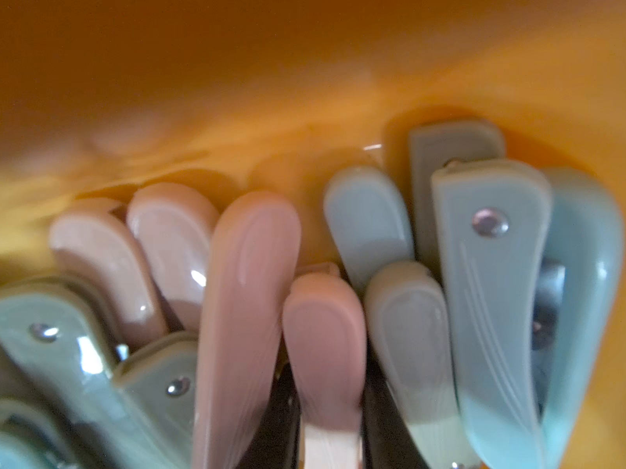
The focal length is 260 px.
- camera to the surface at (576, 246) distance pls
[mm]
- 67 millimeters
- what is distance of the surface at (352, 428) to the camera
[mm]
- 83 millimeters
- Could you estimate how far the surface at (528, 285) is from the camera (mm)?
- 66 millimeters
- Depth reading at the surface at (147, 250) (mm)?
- 84 millimeters
